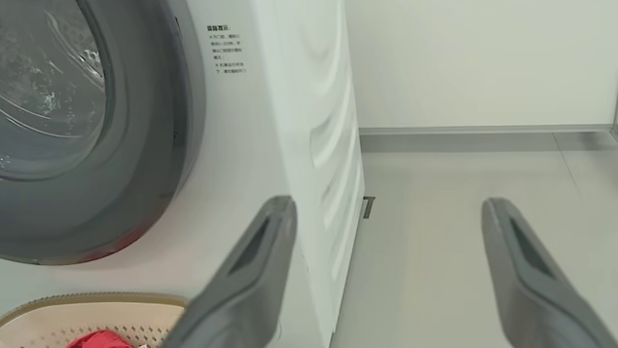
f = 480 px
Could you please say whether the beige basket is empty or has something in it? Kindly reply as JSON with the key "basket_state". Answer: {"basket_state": "has something in it"}
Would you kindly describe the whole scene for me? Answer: A white front-loading washing machine with a dark round door stands on the left, above a beige basket holding something red. To the right there is a plain pale floor and a light-coloured panel or wall. Two grey gripper fingers reach in from the bottom of the view.
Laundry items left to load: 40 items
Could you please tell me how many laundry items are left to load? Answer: 40 items
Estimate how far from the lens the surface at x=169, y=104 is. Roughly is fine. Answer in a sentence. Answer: Measured from the camera, the surface at x=169, y=104 is 18 inches away.
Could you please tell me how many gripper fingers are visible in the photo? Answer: Two gripper fingers
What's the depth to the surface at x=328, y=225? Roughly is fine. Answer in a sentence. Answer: In this image, the depth of the surface at x=328, y=225 is roughly 26 inches.
